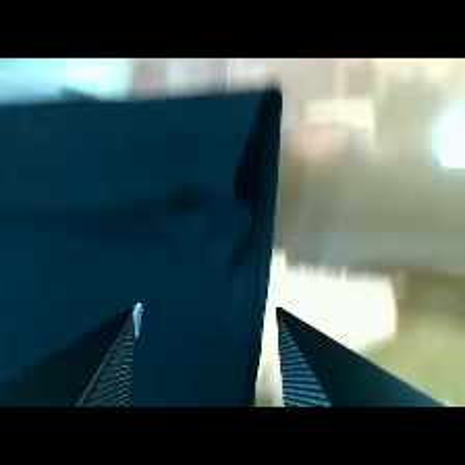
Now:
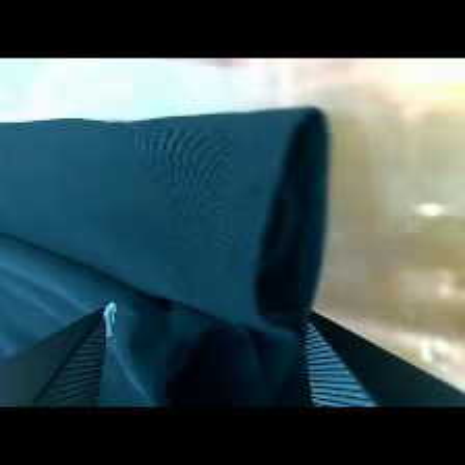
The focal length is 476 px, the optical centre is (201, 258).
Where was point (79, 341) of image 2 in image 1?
on the gripper
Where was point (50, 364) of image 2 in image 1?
on the gripper
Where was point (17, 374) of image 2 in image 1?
on the gripper
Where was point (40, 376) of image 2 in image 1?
on the gripper
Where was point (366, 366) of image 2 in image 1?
on the gripper
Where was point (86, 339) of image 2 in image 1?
on the gripper
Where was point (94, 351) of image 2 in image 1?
on the gripper
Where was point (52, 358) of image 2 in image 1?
on the gripper
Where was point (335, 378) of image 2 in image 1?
on the gripper
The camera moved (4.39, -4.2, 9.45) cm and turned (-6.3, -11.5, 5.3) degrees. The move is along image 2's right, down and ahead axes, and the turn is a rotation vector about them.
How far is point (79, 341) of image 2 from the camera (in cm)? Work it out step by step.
Same point in image 1: it moves with the camera, so can't triangulate
Depth by eye ≈ 13.3 cm
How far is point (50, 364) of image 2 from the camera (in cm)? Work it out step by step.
Same point in image 1: it moves with the camera, so can't triangulate
Depth by eye ≈ 11.8 cm
